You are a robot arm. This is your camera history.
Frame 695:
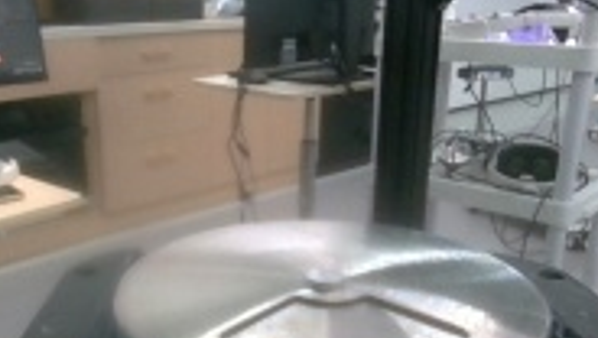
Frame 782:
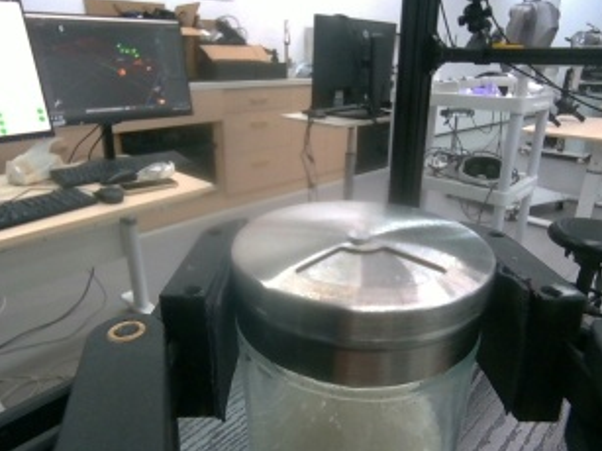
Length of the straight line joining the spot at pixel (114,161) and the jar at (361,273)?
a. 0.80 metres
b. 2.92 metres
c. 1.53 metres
c
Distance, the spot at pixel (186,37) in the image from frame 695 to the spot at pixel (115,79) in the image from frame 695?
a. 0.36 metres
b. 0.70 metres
a
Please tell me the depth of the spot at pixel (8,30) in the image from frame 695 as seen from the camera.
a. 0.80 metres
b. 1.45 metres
b
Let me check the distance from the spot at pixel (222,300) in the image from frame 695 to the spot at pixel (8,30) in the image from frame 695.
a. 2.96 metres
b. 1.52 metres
b
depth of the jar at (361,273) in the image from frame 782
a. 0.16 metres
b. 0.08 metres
b
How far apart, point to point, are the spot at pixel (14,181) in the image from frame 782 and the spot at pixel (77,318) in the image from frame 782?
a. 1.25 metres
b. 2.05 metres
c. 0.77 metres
c
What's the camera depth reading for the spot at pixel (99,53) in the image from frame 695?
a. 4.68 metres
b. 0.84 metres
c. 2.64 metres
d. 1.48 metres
c
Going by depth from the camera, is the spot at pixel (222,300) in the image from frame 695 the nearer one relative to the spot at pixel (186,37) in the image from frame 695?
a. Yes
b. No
a
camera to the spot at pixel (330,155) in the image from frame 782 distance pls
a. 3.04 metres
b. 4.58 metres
a
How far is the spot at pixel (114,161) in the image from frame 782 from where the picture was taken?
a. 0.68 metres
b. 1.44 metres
b
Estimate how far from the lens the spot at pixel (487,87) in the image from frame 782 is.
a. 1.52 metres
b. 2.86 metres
a
